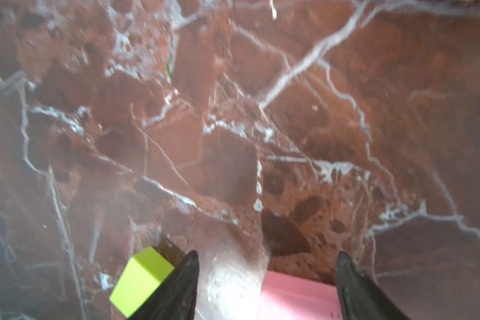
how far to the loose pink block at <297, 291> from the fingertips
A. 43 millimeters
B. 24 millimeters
B
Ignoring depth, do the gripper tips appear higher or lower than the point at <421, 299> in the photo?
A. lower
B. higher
B
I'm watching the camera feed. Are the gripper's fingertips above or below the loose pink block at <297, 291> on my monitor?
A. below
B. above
B
